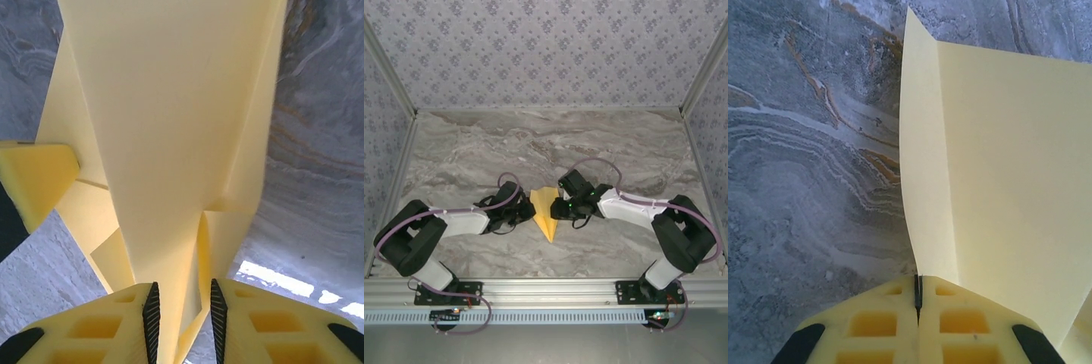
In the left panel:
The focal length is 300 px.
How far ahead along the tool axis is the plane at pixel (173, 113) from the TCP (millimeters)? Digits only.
47
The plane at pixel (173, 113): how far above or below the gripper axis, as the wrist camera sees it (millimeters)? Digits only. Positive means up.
+47
